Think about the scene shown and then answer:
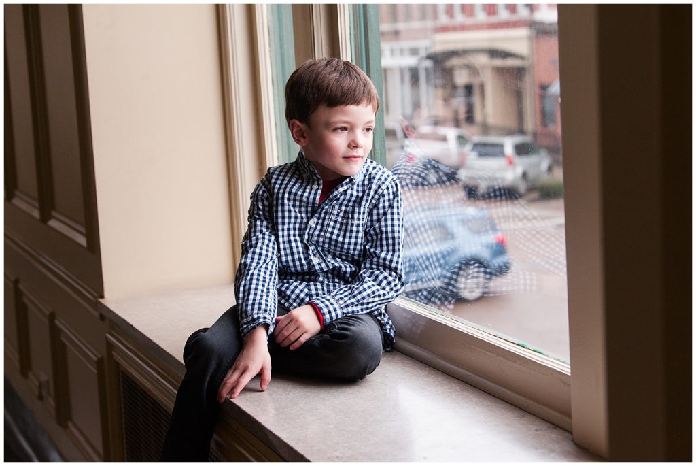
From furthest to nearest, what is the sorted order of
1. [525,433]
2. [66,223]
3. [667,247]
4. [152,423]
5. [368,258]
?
1. [66,223]
2. [152,423]
3. [368,258]
4. [525,433]
5. [667,247]

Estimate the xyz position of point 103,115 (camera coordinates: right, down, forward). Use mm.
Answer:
(-632, -304, 1971)

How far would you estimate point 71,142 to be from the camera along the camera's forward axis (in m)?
2.18

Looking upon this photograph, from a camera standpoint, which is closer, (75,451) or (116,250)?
(116,250)

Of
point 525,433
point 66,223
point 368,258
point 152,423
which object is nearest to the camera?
point 525,433

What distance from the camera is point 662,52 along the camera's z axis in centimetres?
80

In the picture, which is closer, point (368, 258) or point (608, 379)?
point (608, 379)

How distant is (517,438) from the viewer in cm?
110

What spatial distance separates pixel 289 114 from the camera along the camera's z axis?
1385 mm

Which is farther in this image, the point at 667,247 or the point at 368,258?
the point at 368,258

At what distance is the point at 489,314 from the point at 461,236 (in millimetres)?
152

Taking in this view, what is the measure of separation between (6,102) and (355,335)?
7.89 feet

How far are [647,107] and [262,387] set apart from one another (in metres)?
0.78

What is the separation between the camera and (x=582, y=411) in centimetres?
101

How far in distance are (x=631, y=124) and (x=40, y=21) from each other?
6.84 ft

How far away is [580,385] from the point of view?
100 centimetres

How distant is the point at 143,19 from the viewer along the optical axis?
6.46 ft

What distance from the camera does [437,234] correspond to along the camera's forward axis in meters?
1.44

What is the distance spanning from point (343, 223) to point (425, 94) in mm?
278

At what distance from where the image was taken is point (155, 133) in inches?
79.8

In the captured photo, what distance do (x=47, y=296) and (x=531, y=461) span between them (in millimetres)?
2104

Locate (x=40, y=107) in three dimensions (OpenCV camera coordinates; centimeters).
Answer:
(-101, -41, 250)

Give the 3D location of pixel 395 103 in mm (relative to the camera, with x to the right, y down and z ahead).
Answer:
(92, -251, 1479)
